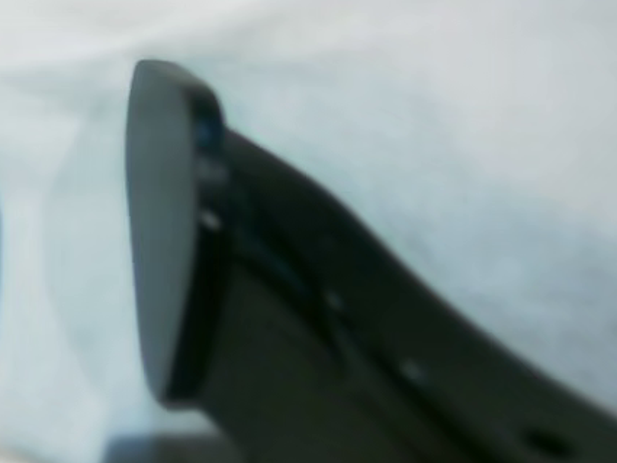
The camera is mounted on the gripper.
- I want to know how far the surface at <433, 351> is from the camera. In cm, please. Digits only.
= 7.0
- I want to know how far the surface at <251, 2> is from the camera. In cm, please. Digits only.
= 13.0
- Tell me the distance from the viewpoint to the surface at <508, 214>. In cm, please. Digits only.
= 13.7
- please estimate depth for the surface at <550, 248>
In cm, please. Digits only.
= 13.9
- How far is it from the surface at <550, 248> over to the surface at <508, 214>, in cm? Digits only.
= 0.8
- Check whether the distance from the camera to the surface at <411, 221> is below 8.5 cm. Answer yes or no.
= No
